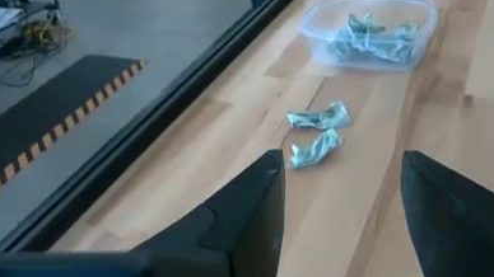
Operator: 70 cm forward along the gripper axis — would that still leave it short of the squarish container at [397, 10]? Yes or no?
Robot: No
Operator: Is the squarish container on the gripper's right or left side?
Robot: right
